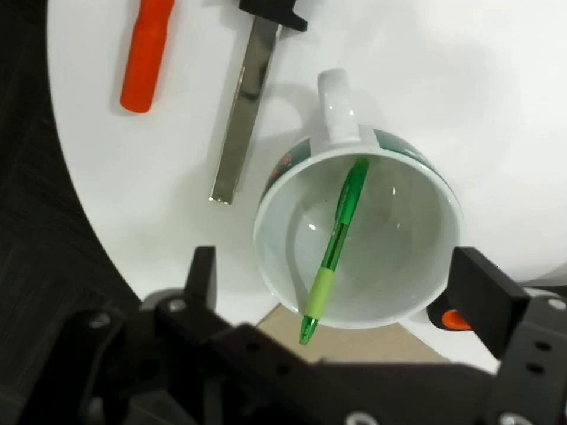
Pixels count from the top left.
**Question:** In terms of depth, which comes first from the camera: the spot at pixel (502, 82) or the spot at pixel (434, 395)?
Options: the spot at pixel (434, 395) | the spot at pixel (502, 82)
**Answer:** the spot at pixel (434, 395)

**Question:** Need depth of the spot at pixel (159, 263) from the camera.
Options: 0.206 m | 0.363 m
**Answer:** 0.363 m

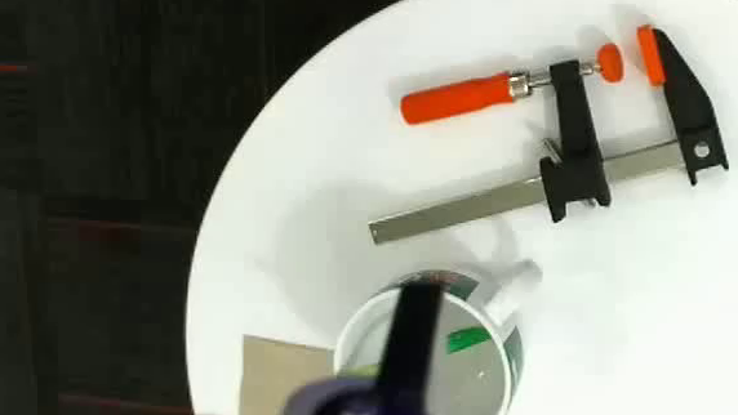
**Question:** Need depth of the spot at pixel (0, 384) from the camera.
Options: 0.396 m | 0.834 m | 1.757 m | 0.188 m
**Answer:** 1.757 m

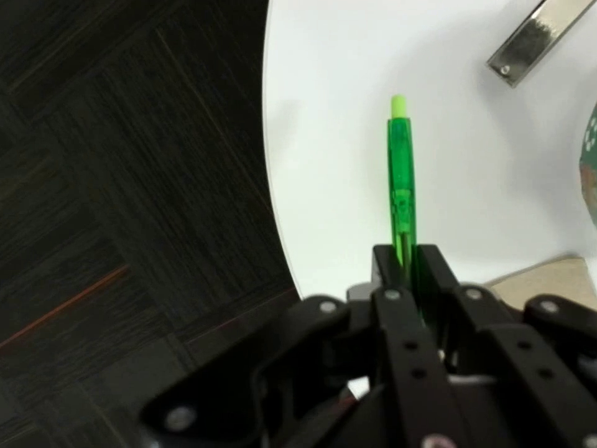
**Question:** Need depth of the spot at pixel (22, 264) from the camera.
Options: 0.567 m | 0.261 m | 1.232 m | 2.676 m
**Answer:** 1.232 m

